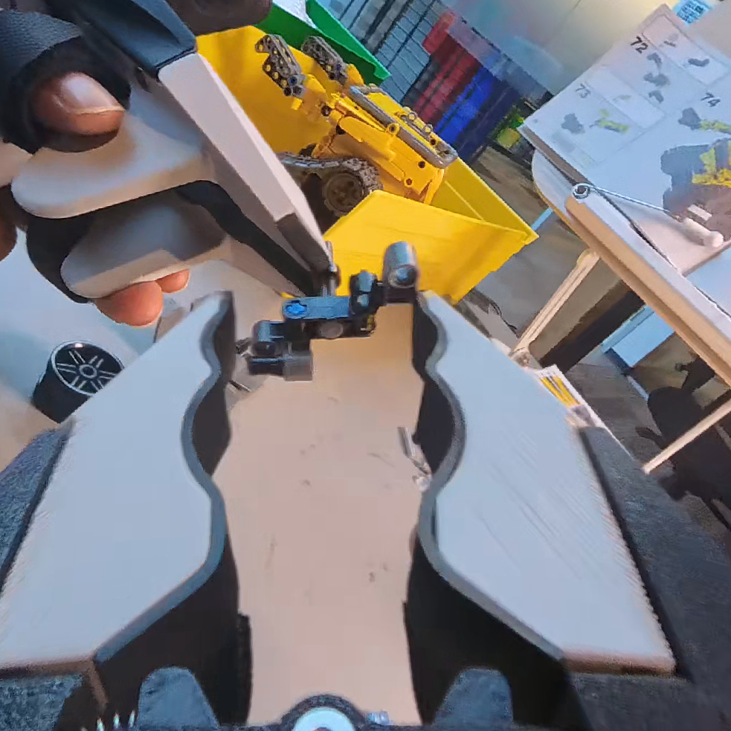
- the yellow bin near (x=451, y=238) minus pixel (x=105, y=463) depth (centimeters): 39.1
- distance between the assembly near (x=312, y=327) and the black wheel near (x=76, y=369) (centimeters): 13.9
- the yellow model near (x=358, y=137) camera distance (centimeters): 43.9
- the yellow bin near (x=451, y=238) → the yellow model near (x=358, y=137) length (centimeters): 10.5
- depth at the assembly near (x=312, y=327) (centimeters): 14.1
